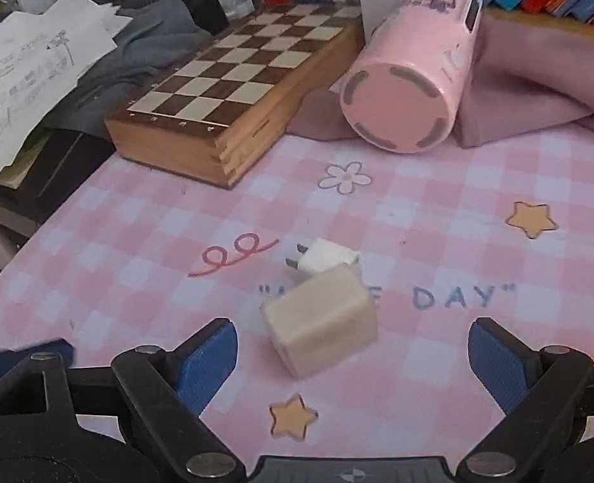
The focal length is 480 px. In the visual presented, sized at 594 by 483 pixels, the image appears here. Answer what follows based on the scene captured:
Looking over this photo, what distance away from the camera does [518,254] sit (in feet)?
0.902

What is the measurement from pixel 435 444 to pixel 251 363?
110 millimetres

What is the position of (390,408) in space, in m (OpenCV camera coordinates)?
(0.046, 0.085, 0.230)

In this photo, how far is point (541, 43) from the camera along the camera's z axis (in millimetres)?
337

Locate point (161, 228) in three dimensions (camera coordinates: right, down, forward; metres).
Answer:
(-0.104, -0.009, 0.357)

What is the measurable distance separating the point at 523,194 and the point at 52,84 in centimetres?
48.2

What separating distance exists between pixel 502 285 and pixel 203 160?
0.233 metres

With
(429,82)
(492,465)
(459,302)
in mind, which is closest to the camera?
(492,465)

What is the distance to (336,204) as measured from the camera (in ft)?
1.105

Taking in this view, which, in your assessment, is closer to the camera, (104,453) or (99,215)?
(104,453)

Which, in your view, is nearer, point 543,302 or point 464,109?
point 543,302

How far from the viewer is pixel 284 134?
1.340 ft

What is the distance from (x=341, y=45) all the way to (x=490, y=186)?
0.218m

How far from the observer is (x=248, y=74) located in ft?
1.312

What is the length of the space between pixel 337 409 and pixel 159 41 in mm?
406

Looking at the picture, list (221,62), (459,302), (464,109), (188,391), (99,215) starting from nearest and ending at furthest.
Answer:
(188,391)
(459,302)
(464,109)
(99,215)
(221,62)

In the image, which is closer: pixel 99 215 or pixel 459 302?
pixel 459 302

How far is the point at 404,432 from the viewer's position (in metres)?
0.219

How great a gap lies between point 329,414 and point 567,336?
0.137 m

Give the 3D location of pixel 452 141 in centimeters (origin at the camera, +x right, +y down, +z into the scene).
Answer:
(12.3, -8.0, 36.0)

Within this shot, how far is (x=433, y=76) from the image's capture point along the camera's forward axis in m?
0.293

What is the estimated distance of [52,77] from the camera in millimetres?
480

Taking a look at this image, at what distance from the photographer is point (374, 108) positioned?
13.04 inches
